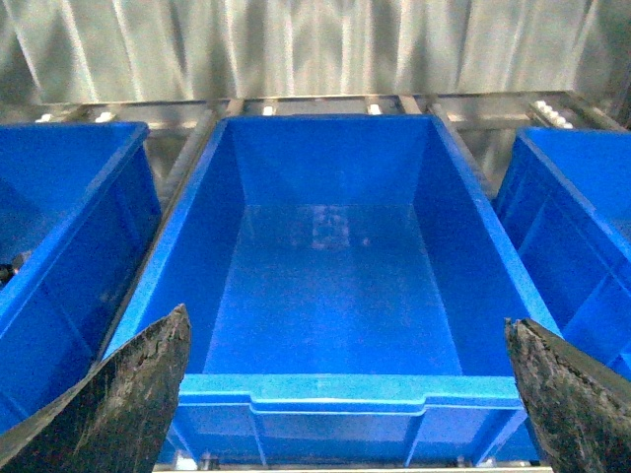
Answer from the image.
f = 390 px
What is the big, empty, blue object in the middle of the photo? a plastic bin
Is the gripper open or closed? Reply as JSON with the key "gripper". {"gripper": "open"}
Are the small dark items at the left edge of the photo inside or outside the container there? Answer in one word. Inside
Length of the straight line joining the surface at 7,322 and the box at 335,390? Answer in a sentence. Taking depth into account, the surface at 7,322 and the box at 335,390 are 11.6 in apart.
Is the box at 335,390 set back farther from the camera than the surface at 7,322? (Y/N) N.
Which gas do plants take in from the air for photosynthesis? carbon dioxide
